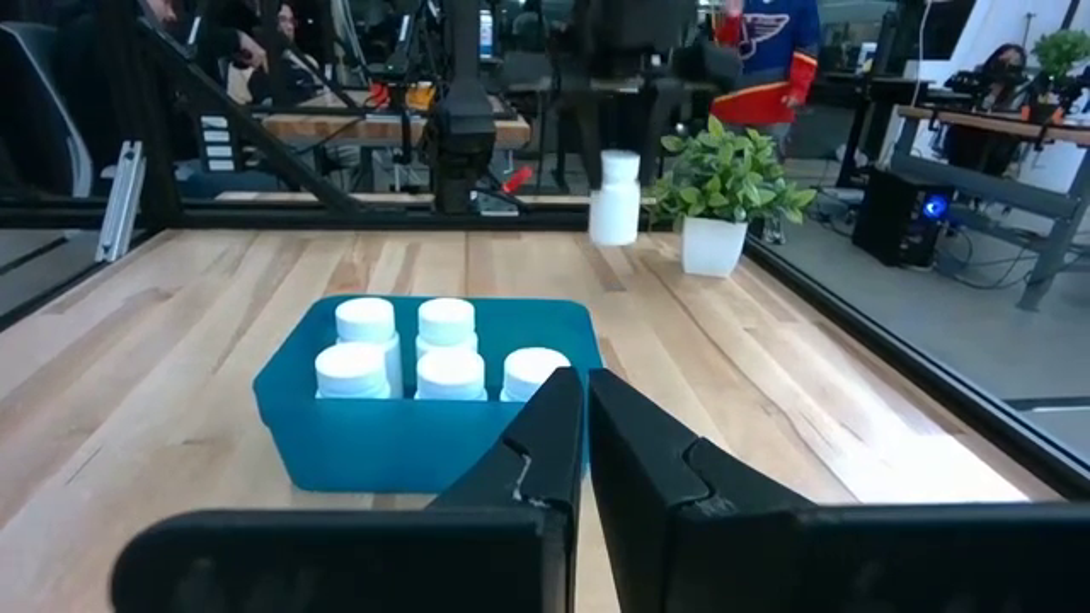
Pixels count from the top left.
In mm, what is the displacement from the camera's optical center to the potted plant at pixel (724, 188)? Use the axes x right, y down, z forward.
(192, -122, 576)
